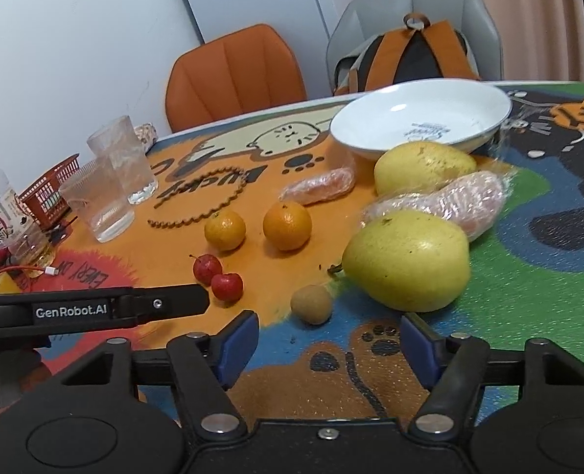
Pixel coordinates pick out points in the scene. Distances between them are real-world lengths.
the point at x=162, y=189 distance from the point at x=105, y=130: 13.1 cm.
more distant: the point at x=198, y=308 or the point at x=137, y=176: The point at x=137, y=176.
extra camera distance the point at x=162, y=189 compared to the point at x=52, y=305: 40.6 cm.
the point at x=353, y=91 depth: 79.0 cm.
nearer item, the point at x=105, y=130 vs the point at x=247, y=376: The point at x=247, y=376.
